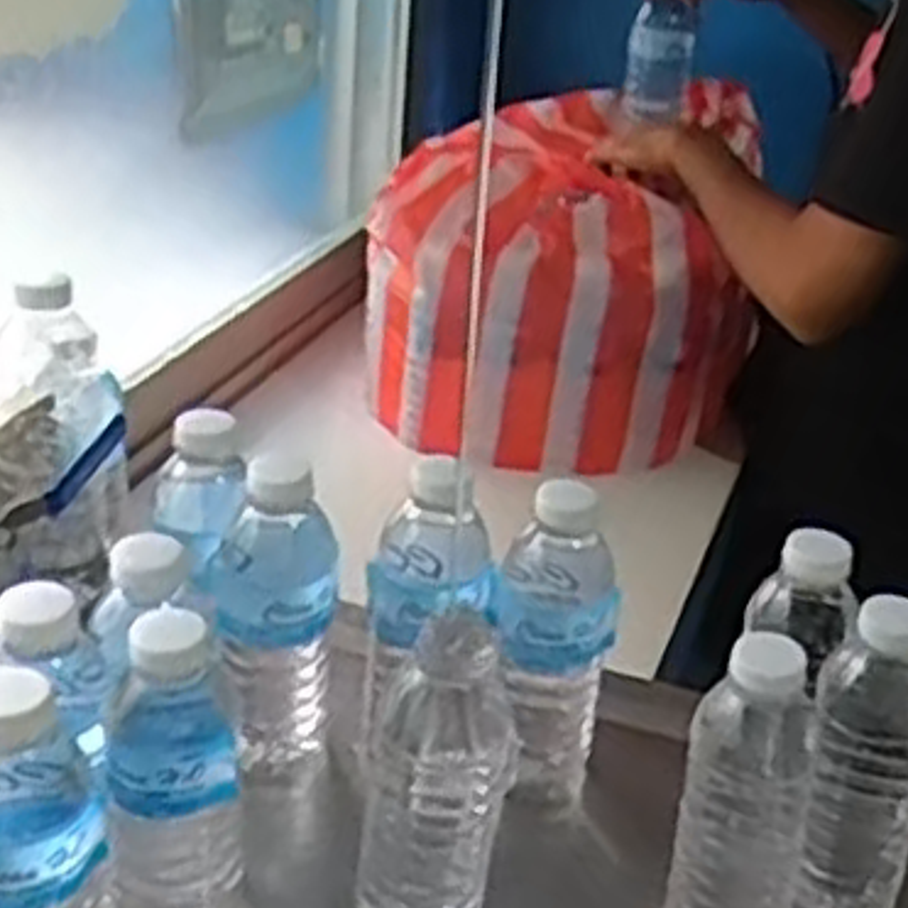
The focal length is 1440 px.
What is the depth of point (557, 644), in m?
0.72
